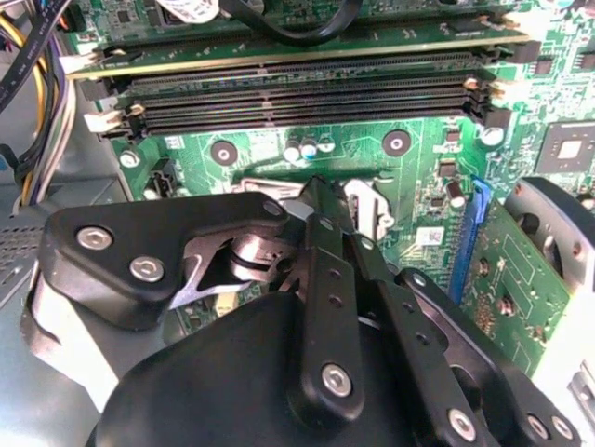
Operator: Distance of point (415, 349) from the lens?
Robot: About 7.9 cm from the camera.
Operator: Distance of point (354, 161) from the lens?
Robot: About 16.5 cm from the camera.
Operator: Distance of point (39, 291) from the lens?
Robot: About 7.2 cm from the camera.
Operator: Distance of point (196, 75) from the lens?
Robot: About 13.9 cm from the camera.
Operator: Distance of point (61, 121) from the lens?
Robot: About 15.4 cm from the camera.
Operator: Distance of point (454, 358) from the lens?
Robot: About 10.2 cm from the camera.
